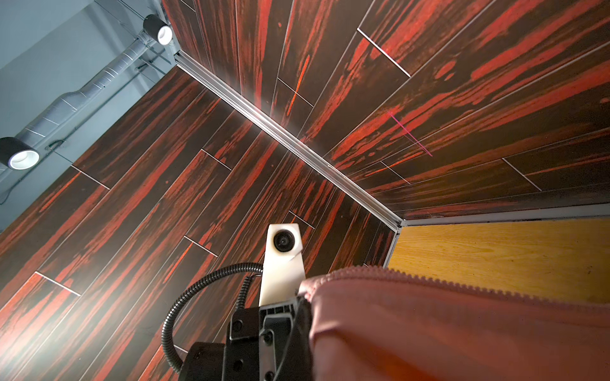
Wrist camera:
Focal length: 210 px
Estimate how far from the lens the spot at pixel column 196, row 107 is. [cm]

The depth is 70.3 cm.

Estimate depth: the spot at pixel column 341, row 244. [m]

0.777 m.

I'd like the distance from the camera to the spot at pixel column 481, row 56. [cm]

Approximately 28.3 cm.

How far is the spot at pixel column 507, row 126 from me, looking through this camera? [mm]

Approximately 340 mm.

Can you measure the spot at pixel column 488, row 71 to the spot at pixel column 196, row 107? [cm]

75.1 cm or so.

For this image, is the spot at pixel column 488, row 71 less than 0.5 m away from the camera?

Yes.

